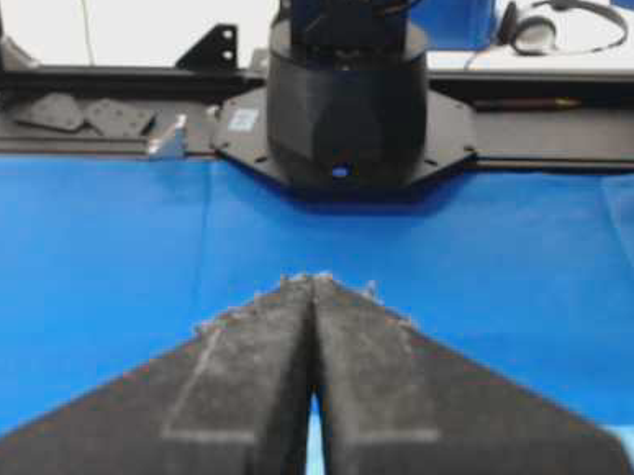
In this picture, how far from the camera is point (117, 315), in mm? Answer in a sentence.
In camera coordinates, point (117, 315) has a depth of 625 millimetres.
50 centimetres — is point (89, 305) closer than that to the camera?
nope
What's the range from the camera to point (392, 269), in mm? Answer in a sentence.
Measured from the camera, point (392, 269) is 663 millimetres away.
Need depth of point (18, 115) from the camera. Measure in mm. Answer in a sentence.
Point (18, 115) is at a depth of 846 millimetres.
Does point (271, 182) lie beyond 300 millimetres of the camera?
yep
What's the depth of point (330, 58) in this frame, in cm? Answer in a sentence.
Along the camera's viewing axis, point (330, 58) is 70.1 centimetres out.
